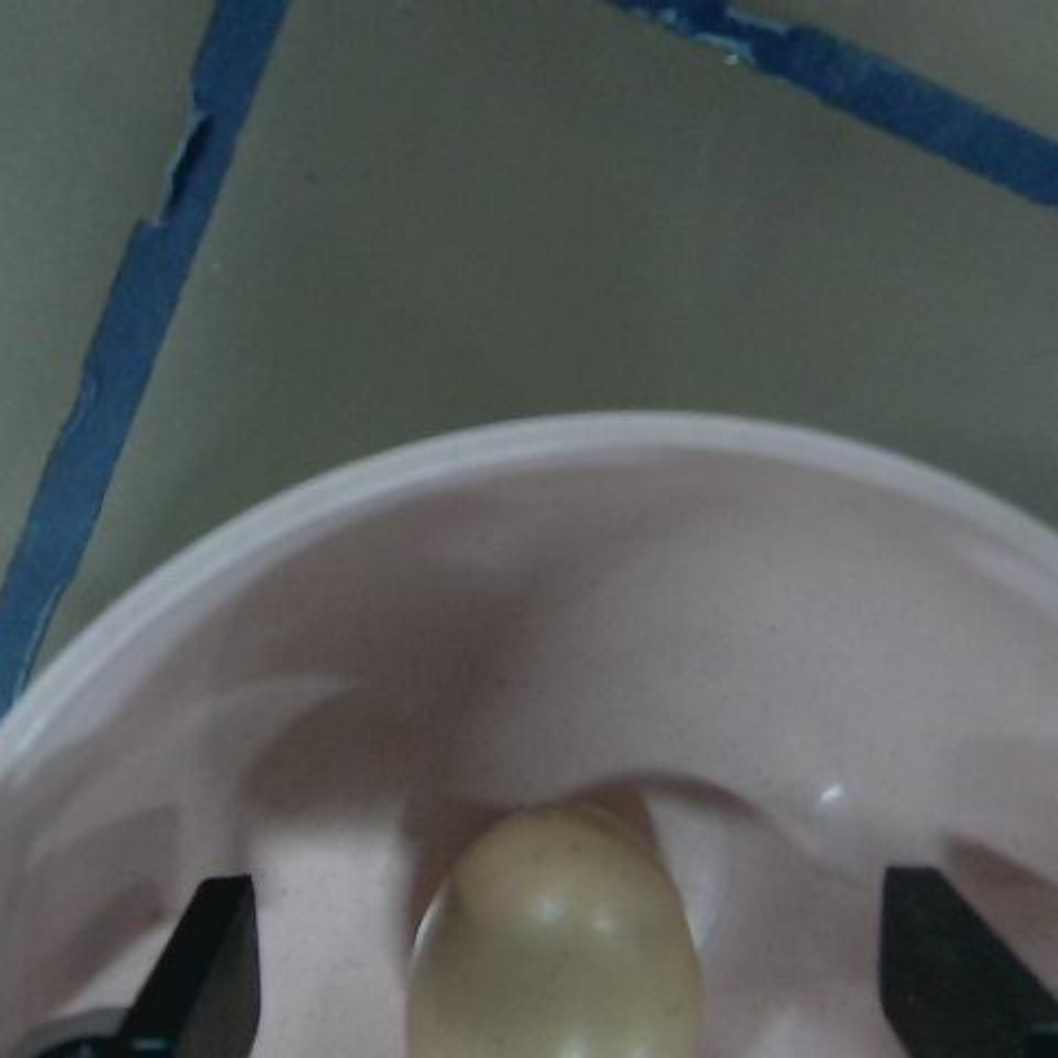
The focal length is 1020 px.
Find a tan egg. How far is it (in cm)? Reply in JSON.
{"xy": [552, 940], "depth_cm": 14.0}
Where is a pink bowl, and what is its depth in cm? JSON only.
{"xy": [655, 552], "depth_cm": 15.9}
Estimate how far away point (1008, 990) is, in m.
0.112
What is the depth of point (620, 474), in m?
0.158
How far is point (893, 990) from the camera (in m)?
0.142
